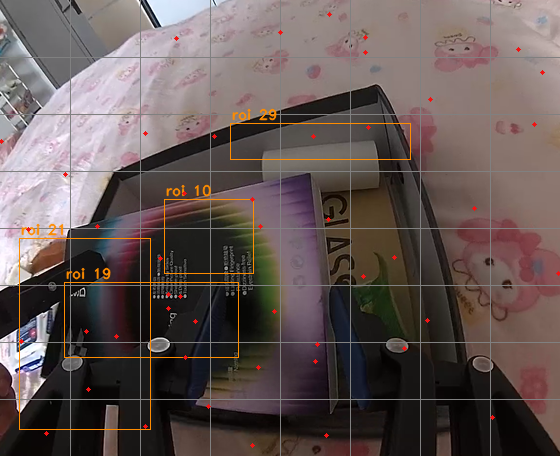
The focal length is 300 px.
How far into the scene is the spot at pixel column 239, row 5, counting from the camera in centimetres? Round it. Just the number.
82
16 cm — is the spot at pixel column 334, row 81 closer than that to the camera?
no
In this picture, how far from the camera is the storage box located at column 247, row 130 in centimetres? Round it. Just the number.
26
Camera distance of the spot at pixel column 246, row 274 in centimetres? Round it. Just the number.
13
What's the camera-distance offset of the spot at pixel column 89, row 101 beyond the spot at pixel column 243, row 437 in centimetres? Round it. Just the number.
57
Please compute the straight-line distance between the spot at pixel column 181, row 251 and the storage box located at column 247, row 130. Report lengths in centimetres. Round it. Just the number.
15
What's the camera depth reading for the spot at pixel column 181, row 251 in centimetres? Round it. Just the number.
15
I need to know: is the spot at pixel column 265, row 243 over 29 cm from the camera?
no
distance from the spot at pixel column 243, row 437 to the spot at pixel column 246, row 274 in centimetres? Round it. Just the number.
17
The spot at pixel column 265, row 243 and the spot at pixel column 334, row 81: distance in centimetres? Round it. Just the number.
34
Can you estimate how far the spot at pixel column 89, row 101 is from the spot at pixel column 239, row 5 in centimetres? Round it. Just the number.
61
